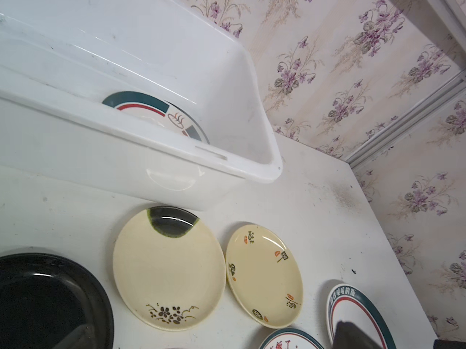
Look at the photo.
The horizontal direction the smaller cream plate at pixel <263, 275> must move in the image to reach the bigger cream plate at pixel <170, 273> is left.
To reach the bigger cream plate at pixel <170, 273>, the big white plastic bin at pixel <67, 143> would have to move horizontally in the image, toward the right.
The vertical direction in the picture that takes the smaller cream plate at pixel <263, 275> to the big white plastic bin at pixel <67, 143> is up.
